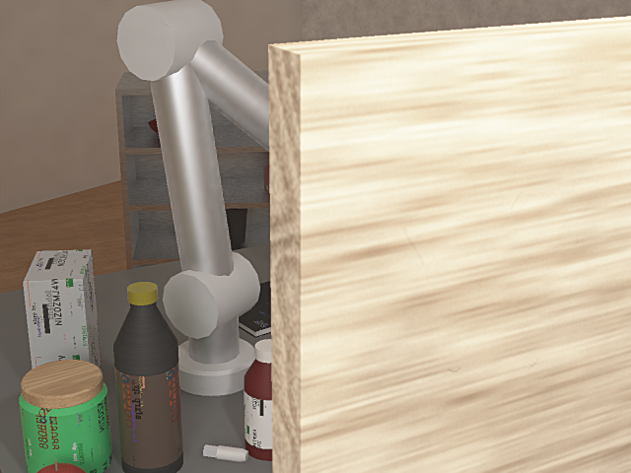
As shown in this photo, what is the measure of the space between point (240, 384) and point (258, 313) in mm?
212

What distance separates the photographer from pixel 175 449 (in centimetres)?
101.3

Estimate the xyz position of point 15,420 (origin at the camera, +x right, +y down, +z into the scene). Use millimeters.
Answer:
(-349, 214, 1121)

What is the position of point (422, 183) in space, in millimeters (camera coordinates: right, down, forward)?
(33, -16, 296)

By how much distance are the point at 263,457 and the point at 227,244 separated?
0.849ft

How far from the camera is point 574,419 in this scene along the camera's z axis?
36.6 centimetres

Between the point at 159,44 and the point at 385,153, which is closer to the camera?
the point at 385,153

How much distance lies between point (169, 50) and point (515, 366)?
0.783 meters

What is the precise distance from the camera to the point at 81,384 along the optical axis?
982 mm

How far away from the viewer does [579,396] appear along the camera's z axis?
0.363 metres

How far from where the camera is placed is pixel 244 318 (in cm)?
136.2

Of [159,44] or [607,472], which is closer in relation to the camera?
[607,472]

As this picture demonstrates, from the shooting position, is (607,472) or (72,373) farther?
(72,373)

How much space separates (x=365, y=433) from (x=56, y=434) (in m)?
0.722

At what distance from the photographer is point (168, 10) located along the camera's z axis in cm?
105.5

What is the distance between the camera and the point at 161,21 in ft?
3.416

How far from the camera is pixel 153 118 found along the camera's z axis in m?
2.890
